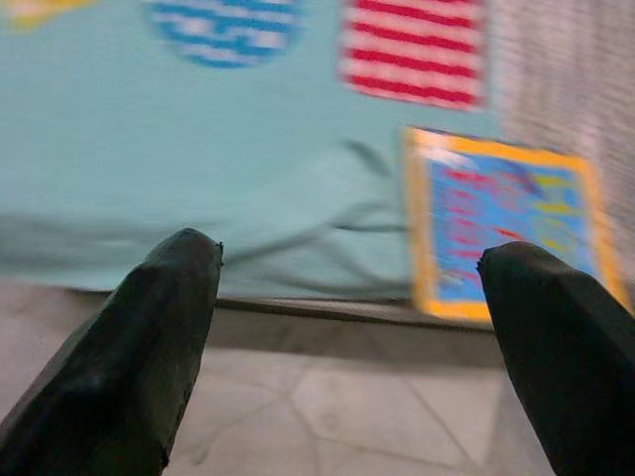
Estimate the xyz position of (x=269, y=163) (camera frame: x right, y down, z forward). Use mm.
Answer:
(-38, -58, 330)

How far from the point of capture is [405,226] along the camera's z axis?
334 mm

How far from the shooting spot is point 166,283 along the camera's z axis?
0.069 m

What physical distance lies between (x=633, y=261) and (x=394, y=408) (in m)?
0.495

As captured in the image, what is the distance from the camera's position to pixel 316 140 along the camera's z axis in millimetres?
347

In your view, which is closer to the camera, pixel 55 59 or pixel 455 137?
pixel 55 59

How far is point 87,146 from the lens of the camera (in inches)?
11.79

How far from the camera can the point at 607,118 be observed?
457mm

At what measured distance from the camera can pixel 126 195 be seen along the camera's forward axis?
0.295m

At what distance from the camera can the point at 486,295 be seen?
10.2 cm

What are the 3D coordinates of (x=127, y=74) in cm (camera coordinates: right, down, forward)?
(-15.0, -12.7, 32.1)

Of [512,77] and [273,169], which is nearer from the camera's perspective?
[273,169]

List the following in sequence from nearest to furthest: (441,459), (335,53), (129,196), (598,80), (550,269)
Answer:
(550,269) < (129,196) < (335,53) < (598,80) < (441,459)

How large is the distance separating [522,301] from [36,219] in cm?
30.4

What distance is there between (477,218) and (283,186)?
17.5 cm

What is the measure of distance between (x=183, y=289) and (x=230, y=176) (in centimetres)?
25.6

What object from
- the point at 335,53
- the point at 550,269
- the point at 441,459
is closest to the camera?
the point at 550,269

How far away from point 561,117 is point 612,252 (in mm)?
153

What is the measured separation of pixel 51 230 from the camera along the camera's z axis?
27.7 centimetres

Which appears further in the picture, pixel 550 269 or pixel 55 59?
pixel 55 59

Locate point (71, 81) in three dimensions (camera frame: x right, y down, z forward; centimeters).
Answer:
(-18.7, -11.7, 30.9)

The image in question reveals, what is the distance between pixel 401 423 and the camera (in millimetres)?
757

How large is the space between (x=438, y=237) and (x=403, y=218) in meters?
0.034
